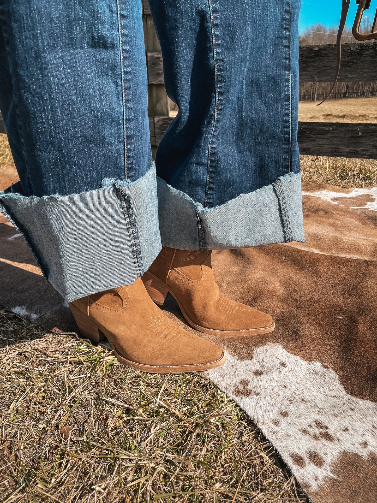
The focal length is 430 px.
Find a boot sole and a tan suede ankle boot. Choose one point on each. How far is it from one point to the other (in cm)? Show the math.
Boot sole: pixel (100, 335), depth ≈ 71.9 cm
Tan suede ankle boot: pixel (143, 332), depth ≈ 66.9 cm
Difference across the image ≈ 7.9 cm
Depth difference = 71.9 − 66.9 = 5.0 cm
Distance = √(difference across the image² + depth difference²) = √(7.9² + 5.0²) = 9.3 cm
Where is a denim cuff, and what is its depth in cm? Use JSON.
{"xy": [233, 217], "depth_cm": 65.4}
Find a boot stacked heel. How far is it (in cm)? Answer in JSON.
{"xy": [86, 325], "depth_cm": 70.9}
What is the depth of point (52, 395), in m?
0.619
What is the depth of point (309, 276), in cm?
87.1
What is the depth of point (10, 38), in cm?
49.7
